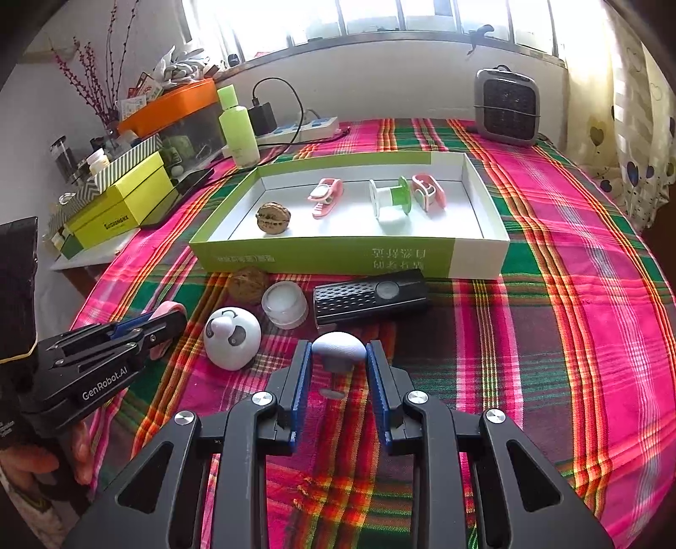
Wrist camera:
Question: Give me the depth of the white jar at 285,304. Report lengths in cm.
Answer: 15.7 centimetres

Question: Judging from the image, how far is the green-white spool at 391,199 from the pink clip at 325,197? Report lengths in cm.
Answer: 6.2 centimetres

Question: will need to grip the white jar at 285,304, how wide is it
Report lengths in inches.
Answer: 1.1 inches

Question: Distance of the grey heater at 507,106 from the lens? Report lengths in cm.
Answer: 27.6 centimetres

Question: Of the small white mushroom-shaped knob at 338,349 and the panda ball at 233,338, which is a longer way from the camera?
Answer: the panda ball

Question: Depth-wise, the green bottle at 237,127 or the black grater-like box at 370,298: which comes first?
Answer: the black grater-like box

